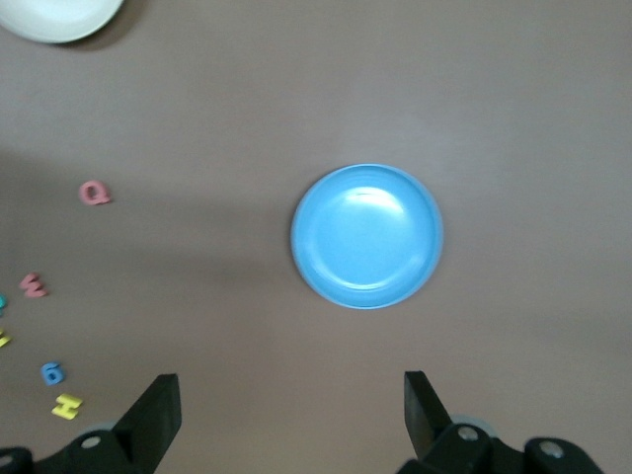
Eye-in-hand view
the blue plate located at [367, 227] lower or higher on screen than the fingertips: higher
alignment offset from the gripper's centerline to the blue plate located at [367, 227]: right 82mm / up 33mm
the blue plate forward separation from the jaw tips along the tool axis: 366mm
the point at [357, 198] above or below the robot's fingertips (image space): above
